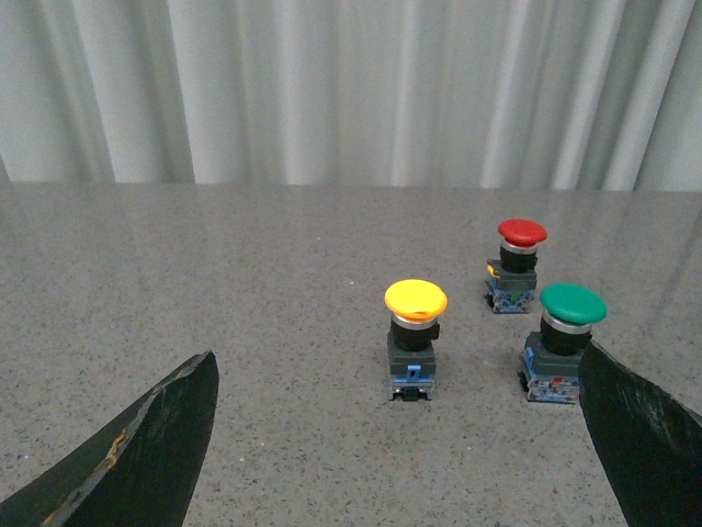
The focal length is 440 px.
To make the centring error on the red button at column 522, row 233 worse, should the camera be rotated right or left?
[A] right
[B] left
-> [B]
Reading the image from its right edge, does the yellow button at column 418, row 301 come later than the green button at column 572, row 302?
[A] yes
[B] no
-> [A]
If the red button at column 522, row 233 were pushed a little toward the left edge of the frame, would it get farther from the centre?
[A] no
[B] yes
-> [A]
If this photo is mirrored horizontally, which side of the yellow button at column 418, row 301 will the green button at column 572, row 302 be on, left or right?
[A] left
[B] right
-> [A]
